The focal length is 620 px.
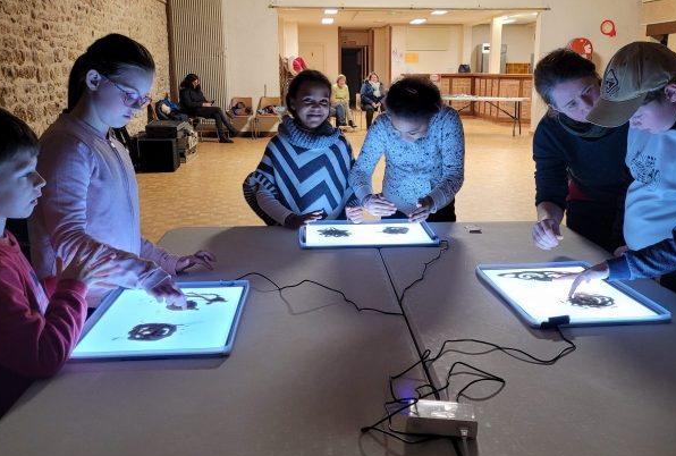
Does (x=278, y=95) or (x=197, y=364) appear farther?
(x=278, y=95)

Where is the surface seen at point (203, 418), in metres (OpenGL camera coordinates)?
(-0.24, -0.34, -1.14)

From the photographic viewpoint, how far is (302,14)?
14472 millimetres

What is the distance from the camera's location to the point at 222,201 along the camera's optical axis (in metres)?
6.21

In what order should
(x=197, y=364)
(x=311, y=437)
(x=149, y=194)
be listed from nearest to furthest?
(x=311, y=437), (x=197, y=364), (x=149, y=194)

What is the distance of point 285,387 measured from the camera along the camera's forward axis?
1241 millimetres

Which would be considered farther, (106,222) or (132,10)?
(132,10)

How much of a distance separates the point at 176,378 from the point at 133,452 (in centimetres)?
25

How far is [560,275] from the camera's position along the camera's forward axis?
1850mm

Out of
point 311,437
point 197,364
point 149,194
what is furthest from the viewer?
point 149,194

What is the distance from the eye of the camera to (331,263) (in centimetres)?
203

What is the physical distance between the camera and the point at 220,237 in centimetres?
236

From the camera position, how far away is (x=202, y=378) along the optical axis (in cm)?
129

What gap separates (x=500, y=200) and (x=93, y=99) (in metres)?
5.15

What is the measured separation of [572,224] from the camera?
2.52m

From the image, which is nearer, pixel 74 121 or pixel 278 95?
pixel 74 121

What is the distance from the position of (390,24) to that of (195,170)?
1123 cm

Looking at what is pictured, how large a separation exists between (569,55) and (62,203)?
166 cm

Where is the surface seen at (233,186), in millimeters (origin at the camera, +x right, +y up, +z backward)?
(-1168, 464, -7004)

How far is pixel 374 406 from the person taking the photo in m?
1.17

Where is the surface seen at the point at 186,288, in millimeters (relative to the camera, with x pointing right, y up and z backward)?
(-426, -171, -1782)

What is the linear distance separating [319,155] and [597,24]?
11.6m

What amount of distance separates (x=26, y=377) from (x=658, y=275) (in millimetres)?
1605
